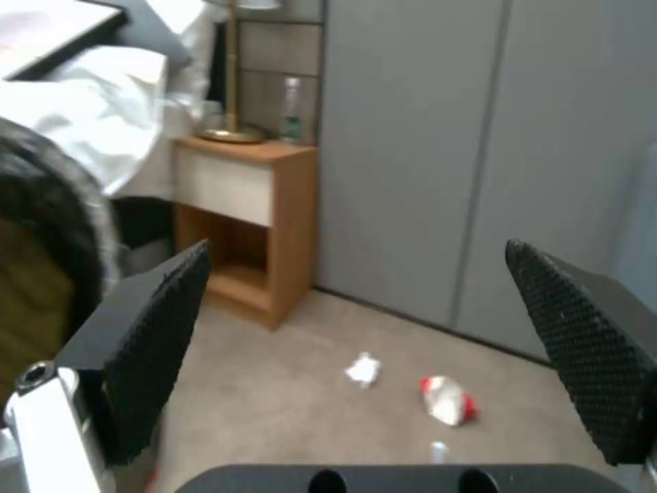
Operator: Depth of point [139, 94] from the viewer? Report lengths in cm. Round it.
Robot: 83
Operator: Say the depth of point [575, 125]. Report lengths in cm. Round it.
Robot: 85
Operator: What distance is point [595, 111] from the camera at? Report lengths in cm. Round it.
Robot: 83
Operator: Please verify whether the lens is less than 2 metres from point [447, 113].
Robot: yes
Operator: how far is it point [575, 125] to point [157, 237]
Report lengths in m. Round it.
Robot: 1.23
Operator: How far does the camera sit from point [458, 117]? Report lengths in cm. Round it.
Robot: 98
